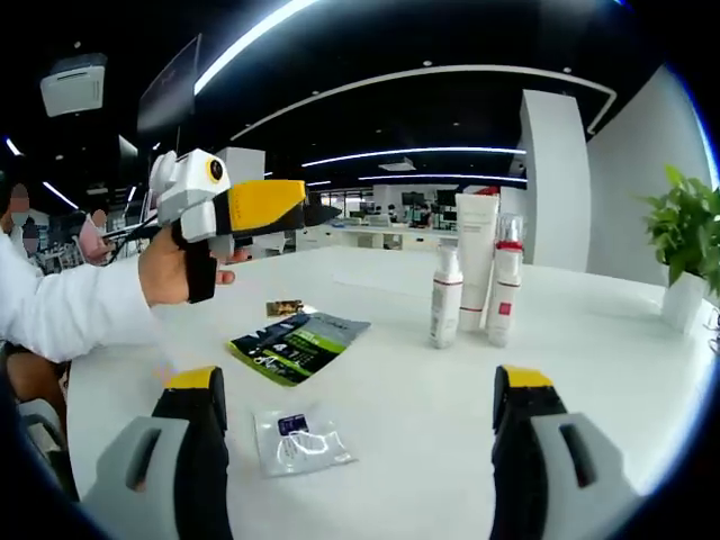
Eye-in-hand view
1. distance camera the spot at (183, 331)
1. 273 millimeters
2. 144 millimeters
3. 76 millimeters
1
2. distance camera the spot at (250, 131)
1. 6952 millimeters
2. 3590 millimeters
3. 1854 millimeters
2
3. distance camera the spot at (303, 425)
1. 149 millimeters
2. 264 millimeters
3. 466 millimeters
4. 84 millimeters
1
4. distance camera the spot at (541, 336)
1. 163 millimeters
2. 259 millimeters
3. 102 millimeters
2
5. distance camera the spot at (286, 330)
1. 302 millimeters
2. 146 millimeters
1
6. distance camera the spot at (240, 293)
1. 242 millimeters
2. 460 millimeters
2
